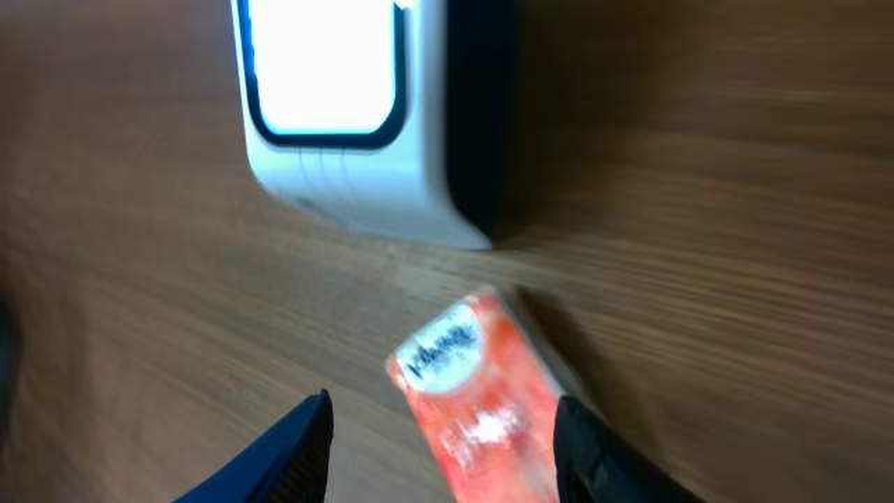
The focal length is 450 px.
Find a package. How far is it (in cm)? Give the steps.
Pixel: (472, 376)
Edge pixels: (429, 443), (554, 376)
Span in the image = √((554 − 429)² + (443 − 376)²) = 142 px
Actual span ≈ 5.0 cm
Depth = focal length × actual span ÷ span in the image = 450 × 5.0 ÷ 142 = 15.8 cm
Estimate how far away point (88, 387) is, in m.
0.347
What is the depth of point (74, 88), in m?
0.421
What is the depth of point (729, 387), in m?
0.139
